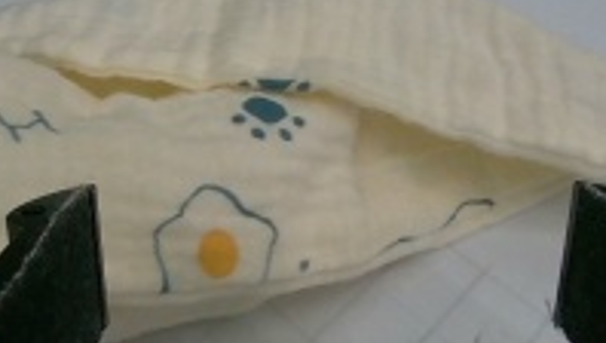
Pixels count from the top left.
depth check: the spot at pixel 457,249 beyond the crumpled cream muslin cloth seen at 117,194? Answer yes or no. yes
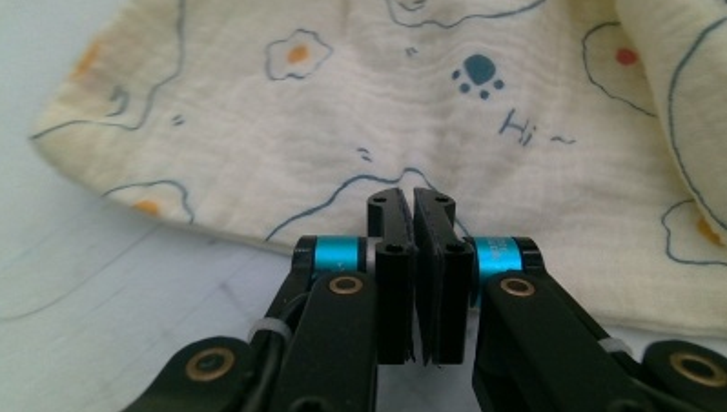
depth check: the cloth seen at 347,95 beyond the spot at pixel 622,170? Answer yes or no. yes
